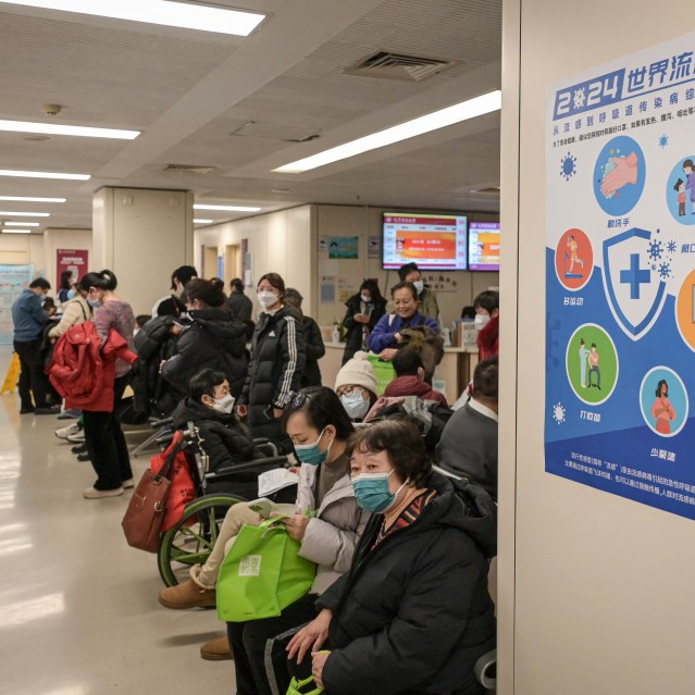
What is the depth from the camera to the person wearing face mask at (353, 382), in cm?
395.7
